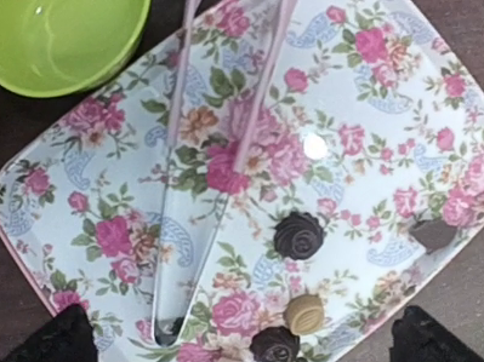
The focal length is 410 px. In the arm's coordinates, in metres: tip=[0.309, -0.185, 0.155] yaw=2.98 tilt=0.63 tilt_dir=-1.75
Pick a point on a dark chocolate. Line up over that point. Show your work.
Dark chocolate: pixel (432, 235)
Spot straight below the gripper: (240, 259)
Error right in the picture ≈ 0.118 m
Error up in the picture ≈ 0.011 m
Picture right, in the arm's axes = (cos(yaw), sin(yaw)) = (cos(2.98), sin(2.98)) = (-0.987, 0.161)
Picture up, in the arm's axes = (-sin(yaw), cos(yaw)) = (-0.161, -0.987)
Move = error right · picture right + error up · picture up = 0.118 · (-0.987, 0.161) + 0.011 · (-0.161, -0.987) = (-0.118, 0.008) m
Goal = tip + move = (0.309, -0.185) + (-0.118, 0.008) = (0.191, -0.177) m
Length of the move = √((-0.118)² + 0.008²) = 0.118 m
Lined up before the move (within 0.02 m)? 0.118 ≥ 0.02, so no
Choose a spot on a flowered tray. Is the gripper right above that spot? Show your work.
Flowered tray: pixel (381, 138)
Spot straight below the gripper: (240, 259)
Error right in the picture ≈ 0.087 m
Error up in the picture ≈ 0.073 m
Picture right, in the arm's axes = (cos(yaw), sin(yaw)) = (cos(2.98), sin(2.98)) = (-0.987, 0.161)
Picture up, in the arm's axes = (-sin(yaw), cos(yaw)) = (-0.161, -0.987)
Move = error right · picture right + error up · picture up = 0.087 · (-0.987, 0.161) + 0.073 · (-0.161, -0.987) = (-0.098, -0.058) m
Goal = tip + move = (0.309, -0.185) + (-0.098, -0.058) = (0.211, -0.243) m
Length of the move = √((-0.098)² + (-0.058)²) = 0.114 m
Lined up (within 0.02 m)? 0.114 ≥ 0.02, so no
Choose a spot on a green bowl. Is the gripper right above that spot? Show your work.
Green bowl: pixel (63, 3)
Spot straight below the gripper: (240, 259)
Error right in the picture ≈ -0.121 m
Error up in the picture ≈ 0.162 m
Picture right, in the arm's axes = (cos(yaw), sin(yaw)) = (cos(2.98), sin(2.98)) = (-0.987, 0.161)
Picture up, in the arm's axes = (-sin(yaw), cos(yaw)) = (-0.161, -0.987)
Move = error right · picture right + error up · picture up = -0.121 · (-0.987, 0.161) + 0.162 · (-0.161, -0.987) = (0.093, -0.179) m
Goal = tip + move = (0.309, -0.185) + (0.093, -0.179) = (0.402, -0.364) m
Length of the move = √(0.093² + (-0.179)²) = 0.202 m
Lined up (within 0.02 m)? 0.202 ≥ 0.02, so no
